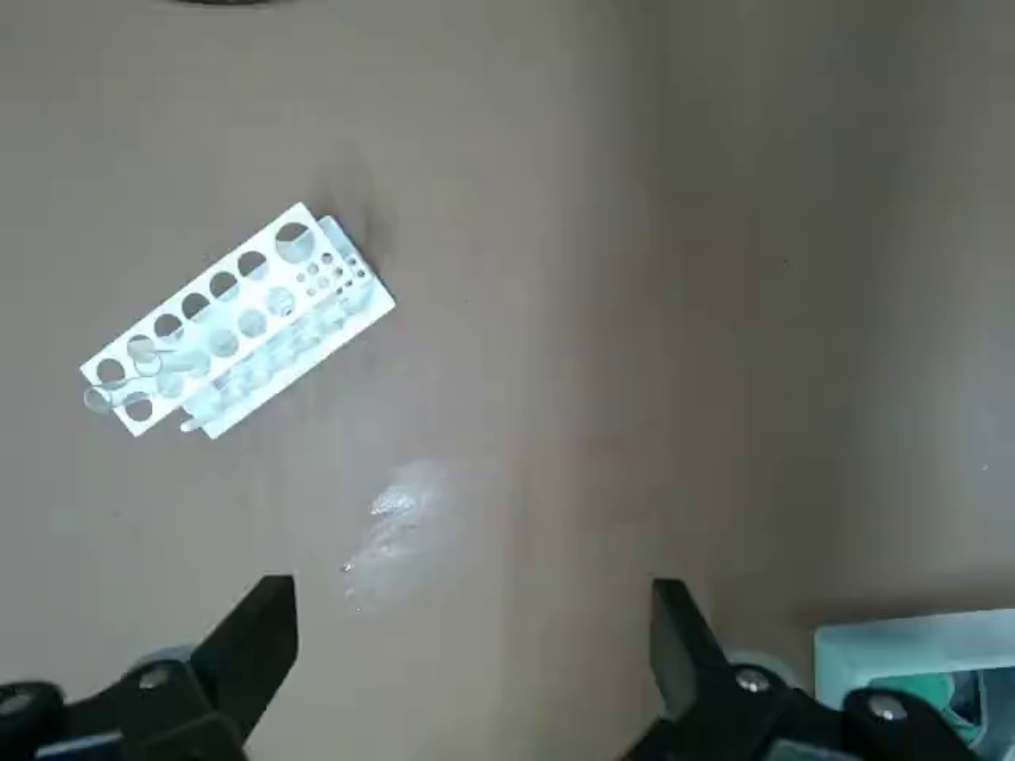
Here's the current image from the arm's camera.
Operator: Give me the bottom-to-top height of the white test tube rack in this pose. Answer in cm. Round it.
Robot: approximately 10 cm
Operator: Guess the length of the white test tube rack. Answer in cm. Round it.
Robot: approximately 24 cm
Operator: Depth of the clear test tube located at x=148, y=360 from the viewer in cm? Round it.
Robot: approximately 48 cm
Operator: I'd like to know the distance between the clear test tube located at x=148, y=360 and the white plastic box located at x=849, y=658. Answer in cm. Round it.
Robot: approximately 67 cm
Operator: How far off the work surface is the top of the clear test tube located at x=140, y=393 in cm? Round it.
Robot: approximately 10 cm
